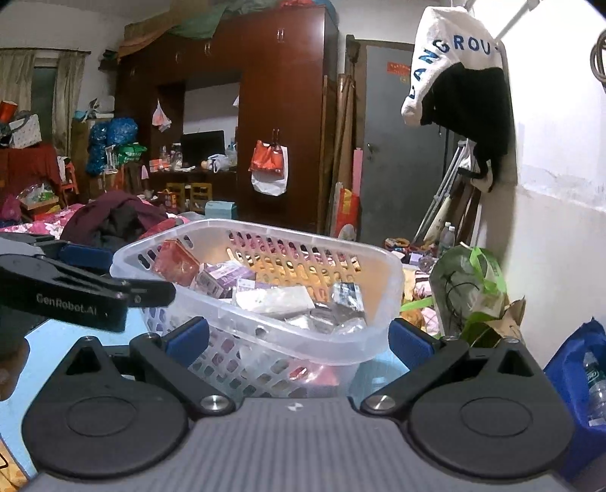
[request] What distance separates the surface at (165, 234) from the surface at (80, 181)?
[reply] 354.0 cm
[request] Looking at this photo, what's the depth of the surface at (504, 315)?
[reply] 71.1 cm
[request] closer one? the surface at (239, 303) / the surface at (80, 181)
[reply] the surface at (239, 303)
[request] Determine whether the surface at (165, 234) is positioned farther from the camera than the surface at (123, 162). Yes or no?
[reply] no
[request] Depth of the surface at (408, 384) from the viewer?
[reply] 6.4 cm
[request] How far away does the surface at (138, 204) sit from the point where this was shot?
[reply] 117.3 cm
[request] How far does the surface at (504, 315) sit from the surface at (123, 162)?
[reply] 334.1 cm
